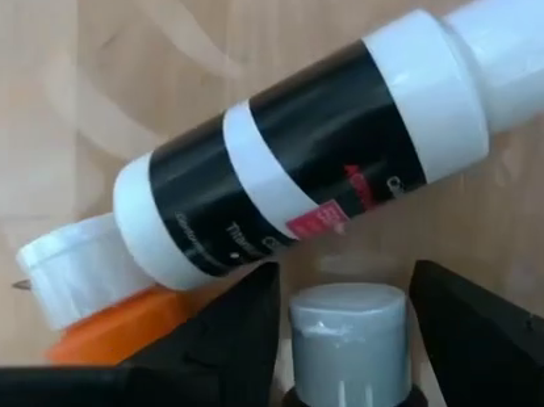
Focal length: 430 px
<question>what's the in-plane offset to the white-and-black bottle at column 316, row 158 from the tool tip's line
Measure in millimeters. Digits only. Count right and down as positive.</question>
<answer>(-8, -37)</answer>
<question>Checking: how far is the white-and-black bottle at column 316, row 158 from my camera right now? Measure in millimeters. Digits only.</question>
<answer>75</answer>
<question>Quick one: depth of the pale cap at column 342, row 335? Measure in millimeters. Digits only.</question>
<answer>86</answer>
